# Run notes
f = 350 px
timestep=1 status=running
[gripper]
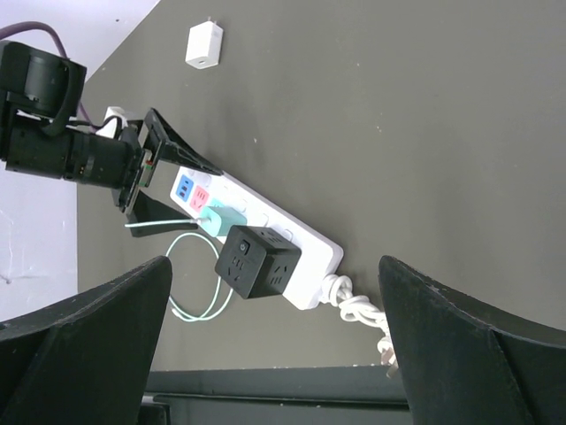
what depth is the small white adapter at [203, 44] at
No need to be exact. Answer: The distance between the lens and the small white adapter at [203, 44] is 543 mm.
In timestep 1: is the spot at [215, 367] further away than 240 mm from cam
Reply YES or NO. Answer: YES
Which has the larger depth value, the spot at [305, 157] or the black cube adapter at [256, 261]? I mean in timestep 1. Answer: Measured from the camera, the farther of the spot at [305, 157] and the black cube adapter at [256, 261] is the spot at [305, 157].
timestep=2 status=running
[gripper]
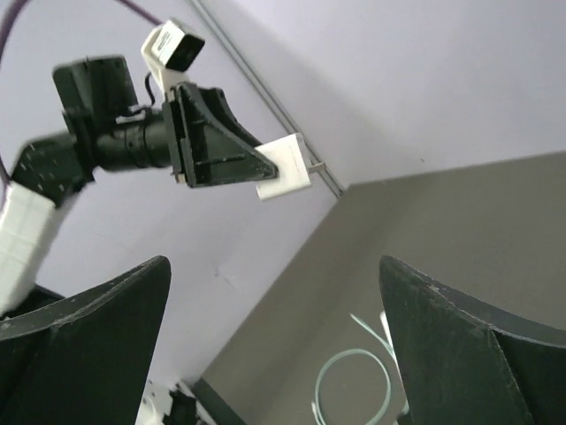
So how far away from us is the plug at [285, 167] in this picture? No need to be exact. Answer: Relative to the camera, the plug at [285, 167] sits at a depth of 337 mm.
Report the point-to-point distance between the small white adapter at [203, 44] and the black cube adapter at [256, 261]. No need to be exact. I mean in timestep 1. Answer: The direct distance between the small white adapter at [203, 44] and the black cube adapter at [256, 261] works out to 384 mm.
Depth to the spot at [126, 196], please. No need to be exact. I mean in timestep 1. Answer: From the lens, the spot at [126, 196] is about 385 mm away.
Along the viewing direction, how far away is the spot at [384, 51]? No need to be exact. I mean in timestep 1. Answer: The camera is separated from the spot at [384, 51] by 383 mm.
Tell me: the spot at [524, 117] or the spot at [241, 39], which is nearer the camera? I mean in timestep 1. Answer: Checking the spot at [524, 117] against the spot at [241, 39], the one with less depth is the spot at [524, 117].
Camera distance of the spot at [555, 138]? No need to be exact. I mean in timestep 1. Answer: The picture puts the spot at [555, 138] at a depth of 280 mm.
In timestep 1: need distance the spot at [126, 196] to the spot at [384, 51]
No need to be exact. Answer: The vector from the spot at [126, 196] to the spot at [384, 51] has a length of 329 mm.
